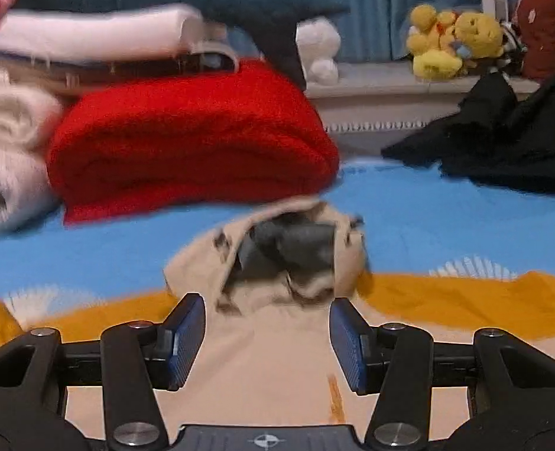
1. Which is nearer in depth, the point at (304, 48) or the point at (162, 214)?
The point at (162, 214)
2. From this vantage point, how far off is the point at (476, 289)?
55.2 cm
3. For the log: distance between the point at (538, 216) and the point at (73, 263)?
86.4 cm
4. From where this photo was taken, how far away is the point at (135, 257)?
74.2 cm
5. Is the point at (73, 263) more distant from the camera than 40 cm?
Yes
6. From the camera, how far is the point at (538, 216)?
74.0 cm
